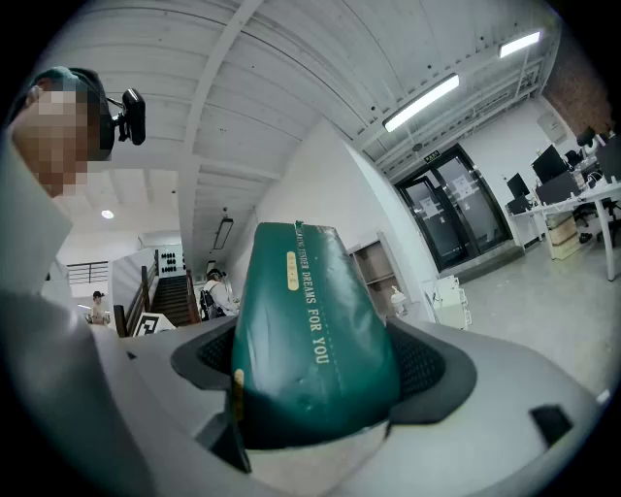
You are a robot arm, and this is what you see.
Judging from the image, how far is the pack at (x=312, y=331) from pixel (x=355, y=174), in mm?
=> 1407
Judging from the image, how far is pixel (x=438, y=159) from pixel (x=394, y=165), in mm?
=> 1050
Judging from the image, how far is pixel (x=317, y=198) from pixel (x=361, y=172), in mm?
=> 555
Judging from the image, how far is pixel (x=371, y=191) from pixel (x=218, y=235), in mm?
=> 2705
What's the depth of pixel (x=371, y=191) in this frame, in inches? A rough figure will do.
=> 45
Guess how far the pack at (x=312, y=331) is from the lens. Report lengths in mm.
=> 81
